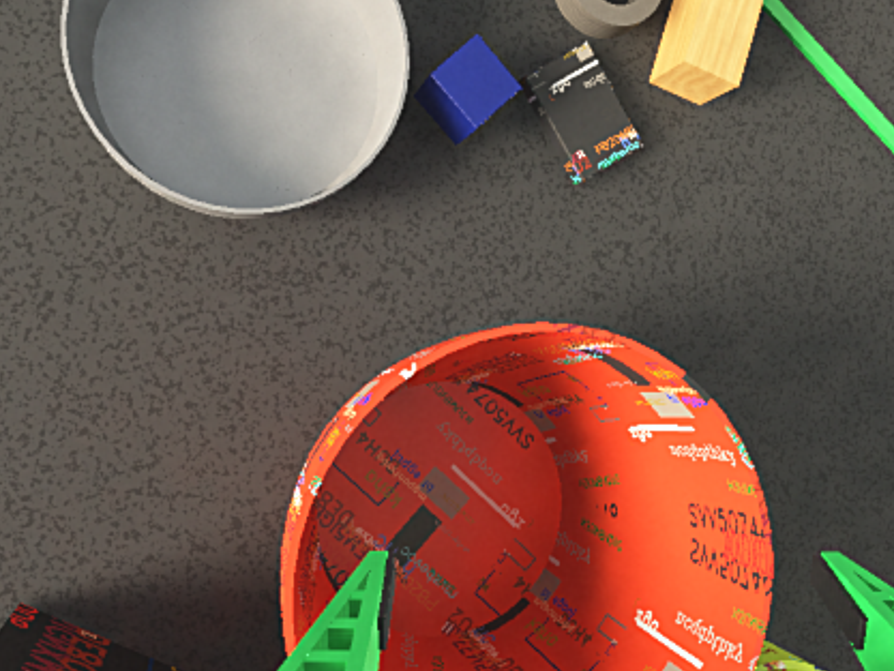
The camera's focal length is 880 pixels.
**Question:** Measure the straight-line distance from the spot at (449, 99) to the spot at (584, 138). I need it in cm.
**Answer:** 7.6

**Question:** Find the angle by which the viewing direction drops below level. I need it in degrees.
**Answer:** 75

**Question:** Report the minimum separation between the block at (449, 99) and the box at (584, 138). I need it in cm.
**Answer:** 1.5

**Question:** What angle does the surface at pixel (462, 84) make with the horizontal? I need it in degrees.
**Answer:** 0

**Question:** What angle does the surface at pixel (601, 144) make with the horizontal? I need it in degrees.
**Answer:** 0

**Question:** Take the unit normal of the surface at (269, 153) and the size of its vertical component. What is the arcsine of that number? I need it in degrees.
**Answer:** 90

